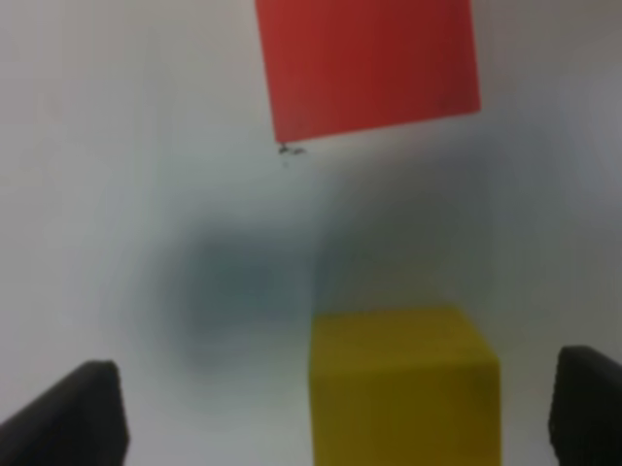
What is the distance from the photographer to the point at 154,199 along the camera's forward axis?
158 mm

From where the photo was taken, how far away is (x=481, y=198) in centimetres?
15.7

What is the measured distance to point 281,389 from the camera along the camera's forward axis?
16.5 cm

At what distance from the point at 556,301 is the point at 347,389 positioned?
2.75 inches

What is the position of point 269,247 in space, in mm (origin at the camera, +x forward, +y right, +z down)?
(159, -12, 4)

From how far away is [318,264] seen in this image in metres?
0.160

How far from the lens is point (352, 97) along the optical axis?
114 millimetres

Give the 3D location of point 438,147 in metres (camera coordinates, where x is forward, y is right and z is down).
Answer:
(0.155, 0.033, -0.023)

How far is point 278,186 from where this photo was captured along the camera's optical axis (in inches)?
6.18

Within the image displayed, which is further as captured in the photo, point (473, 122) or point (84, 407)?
point (473, 122)

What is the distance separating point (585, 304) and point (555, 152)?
0.136ft

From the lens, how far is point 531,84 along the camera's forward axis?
15.3 centimetres

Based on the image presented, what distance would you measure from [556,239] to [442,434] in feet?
0.211

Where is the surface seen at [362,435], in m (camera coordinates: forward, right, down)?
(0.126, 0.010, 0.043)

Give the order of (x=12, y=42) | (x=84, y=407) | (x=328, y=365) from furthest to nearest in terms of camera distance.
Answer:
(x=12, y=42) → (x=328, y=365) → (x=84, y=407)

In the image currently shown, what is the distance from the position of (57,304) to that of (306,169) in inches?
3.02

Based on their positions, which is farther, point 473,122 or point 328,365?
point 473,122

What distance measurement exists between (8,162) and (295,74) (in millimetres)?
89

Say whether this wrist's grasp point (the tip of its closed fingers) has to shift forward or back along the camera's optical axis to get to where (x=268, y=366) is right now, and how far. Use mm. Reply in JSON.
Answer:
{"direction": "forward", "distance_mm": 44}

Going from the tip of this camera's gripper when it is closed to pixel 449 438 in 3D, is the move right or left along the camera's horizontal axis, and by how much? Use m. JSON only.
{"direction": "right", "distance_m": 0.026}

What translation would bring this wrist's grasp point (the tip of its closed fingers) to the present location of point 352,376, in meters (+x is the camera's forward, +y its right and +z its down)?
(0.004, 0.006, 0.000)

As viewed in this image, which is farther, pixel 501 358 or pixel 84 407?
pixel 501 358

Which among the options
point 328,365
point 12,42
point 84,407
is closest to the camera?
point 84,407

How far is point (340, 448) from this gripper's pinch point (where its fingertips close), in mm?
17

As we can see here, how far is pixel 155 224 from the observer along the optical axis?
0.159 m

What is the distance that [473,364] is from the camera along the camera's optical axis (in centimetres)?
12.4

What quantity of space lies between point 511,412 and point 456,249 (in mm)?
48
